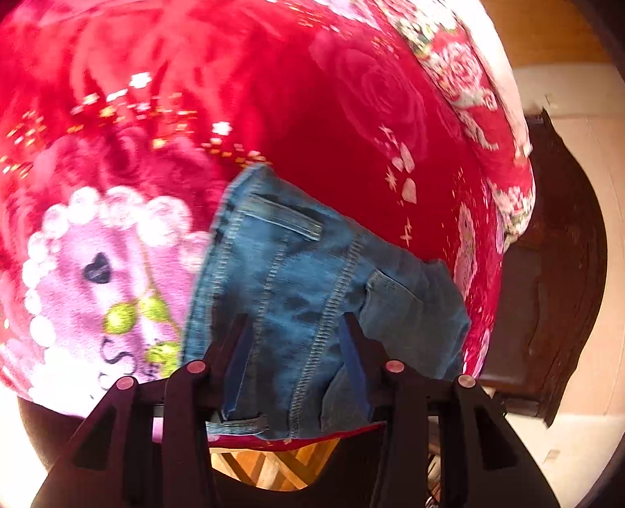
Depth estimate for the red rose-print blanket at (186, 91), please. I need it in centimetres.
12.8

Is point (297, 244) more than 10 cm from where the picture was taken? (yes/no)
yes

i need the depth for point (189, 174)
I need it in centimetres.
13.6

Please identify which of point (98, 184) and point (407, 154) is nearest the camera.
point (98, 184)

